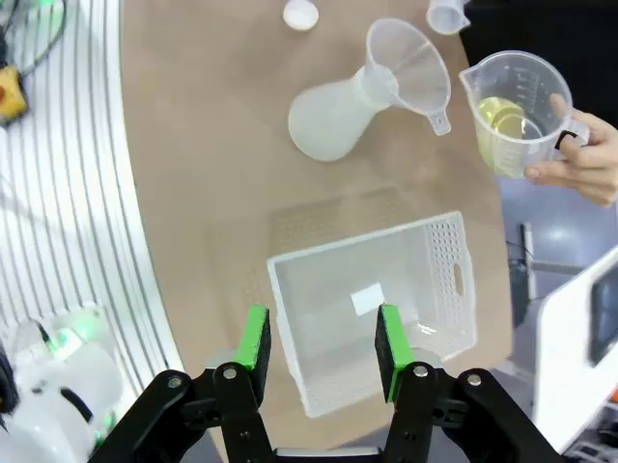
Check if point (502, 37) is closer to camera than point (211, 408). No
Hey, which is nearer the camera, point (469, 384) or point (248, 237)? point (469, 384)
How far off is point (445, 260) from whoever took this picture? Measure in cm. 52.1
